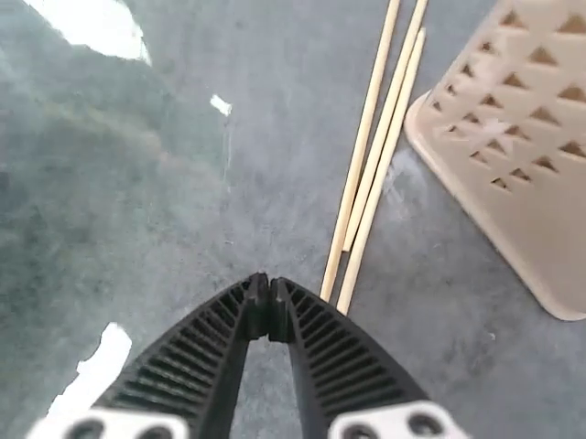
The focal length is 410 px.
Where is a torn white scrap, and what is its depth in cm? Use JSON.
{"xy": [216, 101], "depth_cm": 22.5}
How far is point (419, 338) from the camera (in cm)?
21.2
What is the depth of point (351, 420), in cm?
7.4
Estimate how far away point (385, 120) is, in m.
0.23
